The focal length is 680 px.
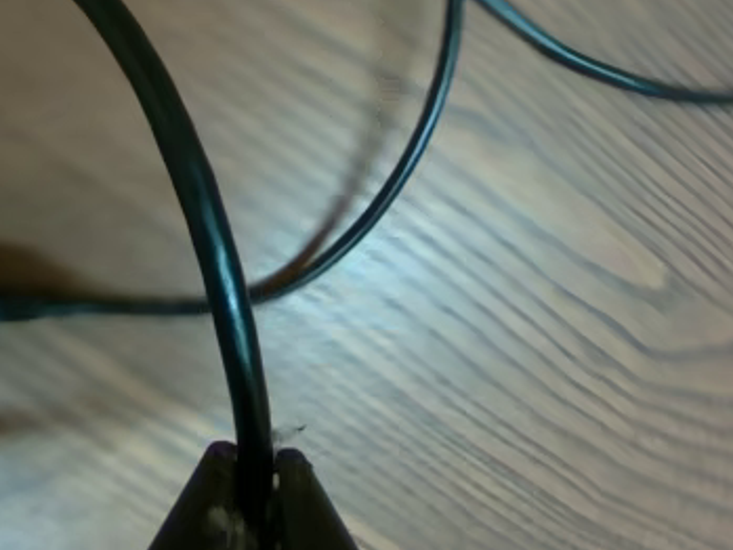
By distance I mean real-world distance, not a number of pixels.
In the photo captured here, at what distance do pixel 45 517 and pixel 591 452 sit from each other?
172 millimetres

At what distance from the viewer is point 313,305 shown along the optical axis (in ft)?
0.664

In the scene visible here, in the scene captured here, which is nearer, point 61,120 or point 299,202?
point 61,120

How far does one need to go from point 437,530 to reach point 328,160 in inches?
4.80

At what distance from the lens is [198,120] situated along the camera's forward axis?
18.4 cm

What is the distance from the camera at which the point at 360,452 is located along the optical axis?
0.214 metres

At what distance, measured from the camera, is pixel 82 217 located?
17.9cm

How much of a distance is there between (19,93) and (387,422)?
0.143 metres

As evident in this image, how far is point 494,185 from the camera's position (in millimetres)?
214

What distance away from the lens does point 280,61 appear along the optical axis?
0.619 ft

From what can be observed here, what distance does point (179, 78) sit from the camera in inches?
7.12

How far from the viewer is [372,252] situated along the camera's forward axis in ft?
0.674

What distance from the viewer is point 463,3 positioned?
0.662 ft

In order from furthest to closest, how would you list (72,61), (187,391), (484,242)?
(484,242)
(187,391)
(72,61)

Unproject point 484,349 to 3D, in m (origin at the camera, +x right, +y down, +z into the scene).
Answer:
(0.036, 0.023, 0.221)

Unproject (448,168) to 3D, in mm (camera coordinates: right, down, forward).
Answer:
(24, -32, 208)

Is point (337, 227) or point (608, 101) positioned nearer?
point (337, 227)

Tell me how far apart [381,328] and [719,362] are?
0.394ft

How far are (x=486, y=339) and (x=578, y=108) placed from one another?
0.251ft

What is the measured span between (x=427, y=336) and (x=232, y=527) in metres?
0.147

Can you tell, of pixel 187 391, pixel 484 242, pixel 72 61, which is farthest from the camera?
pixel 484 242

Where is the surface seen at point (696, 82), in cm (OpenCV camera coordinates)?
(10.3, -6.1, 22.9)

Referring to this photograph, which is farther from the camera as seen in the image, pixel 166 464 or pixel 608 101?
pixel 608 101
